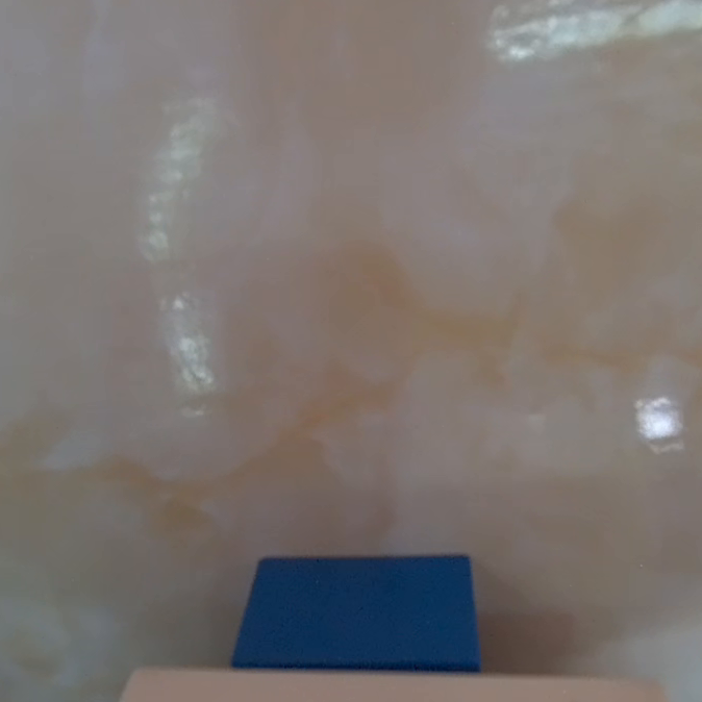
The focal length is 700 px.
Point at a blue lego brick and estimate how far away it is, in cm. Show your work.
Pixel: (358, 610)
Edges: (245, 609), (476, 614)
Span in pixels = √((476 − 245)² + (614 − 609)²) = 231 px
Physical span ≈ 3.1 cm
Distance = focal length × physical span / span in pixels = 700 × 3.1 / 231 = 9.4 cm
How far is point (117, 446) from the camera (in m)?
0.099
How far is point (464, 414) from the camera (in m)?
0.095
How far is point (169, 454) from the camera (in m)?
0.099
